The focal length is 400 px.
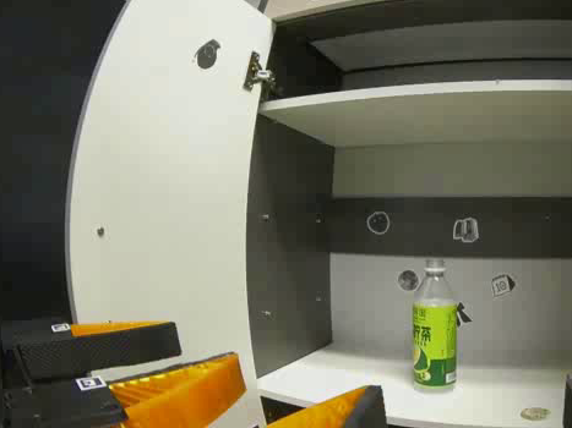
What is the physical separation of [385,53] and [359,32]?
10.5 centimetres

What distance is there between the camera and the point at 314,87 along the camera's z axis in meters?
0.669

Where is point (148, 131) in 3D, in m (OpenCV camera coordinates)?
(-0.161, -0.096, 0.410)

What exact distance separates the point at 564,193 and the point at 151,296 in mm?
591

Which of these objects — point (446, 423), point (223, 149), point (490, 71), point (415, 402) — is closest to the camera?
point (446, 423)

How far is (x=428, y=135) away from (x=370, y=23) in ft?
0.739

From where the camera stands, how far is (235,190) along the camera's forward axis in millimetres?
527

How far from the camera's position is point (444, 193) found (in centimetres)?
59.3

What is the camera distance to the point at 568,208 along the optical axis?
18.62 inches

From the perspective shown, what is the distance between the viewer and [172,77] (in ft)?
1.393

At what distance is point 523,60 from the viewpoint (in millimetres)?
561

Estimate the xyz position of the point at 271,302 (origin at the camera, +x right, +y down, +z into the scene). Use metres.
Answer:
(-0.029, 0.146, 0.578)

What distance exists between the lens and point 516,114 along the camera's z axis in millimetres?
431

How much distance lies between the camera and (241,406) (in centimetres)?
50.0

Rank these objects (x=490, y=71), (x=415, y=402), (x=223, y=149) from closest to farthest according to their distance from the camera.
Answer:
(x=415, y=402)
(x=223, y=149)
(x=490, y=71)

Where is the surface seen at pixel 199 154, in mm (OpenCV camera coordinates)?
(-112, -78, 473)

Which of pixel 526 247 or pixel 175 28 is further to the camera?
pixel 526 247

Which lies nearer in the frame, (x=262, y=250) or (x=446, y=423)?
(x=446, y=423)

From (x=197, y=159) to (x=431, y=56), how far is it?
18.47 inches

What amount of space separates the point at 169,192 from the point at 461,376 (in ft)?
1.563

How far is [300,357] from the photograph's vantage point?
0.621 metres

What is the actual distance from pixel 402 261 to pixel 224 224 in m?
0.306
